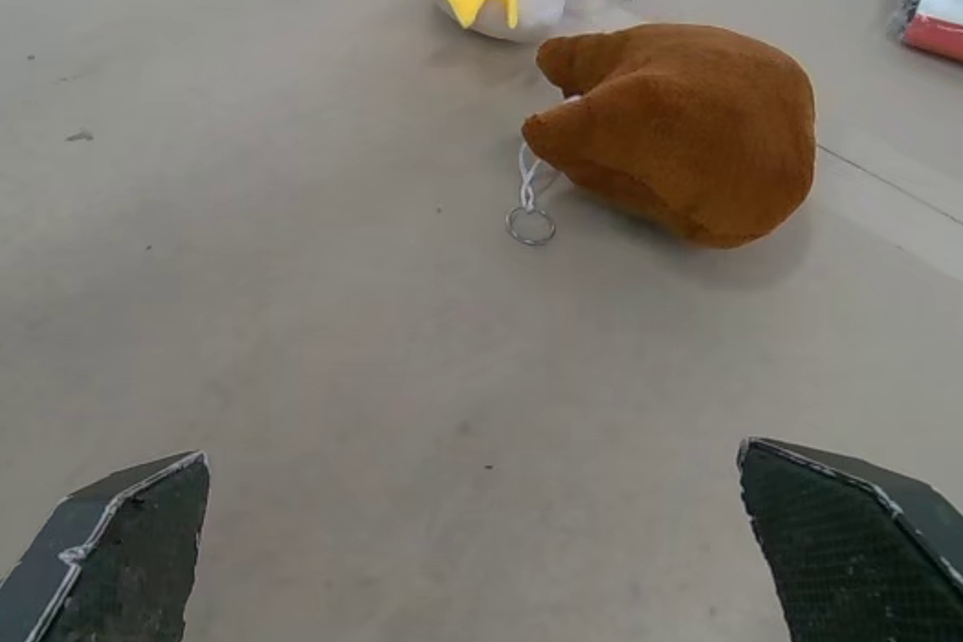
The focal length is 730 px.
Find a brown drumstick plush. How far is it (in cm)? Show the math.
Location: (686, 129)
Endpoints: (557, 106), (813, 157)
Size in pixels = √((813 − 557)² + (157 − 106)²) = 261 px
Physical size ≈ 7.8 cm
Depth = focal length × physical size / size in pixels = 730 × 7.8 / 261 = 21.8 cm
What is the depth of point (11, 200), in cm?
22.5
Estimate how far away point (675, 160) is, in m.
0.211
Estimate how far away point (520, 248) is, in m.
0.234
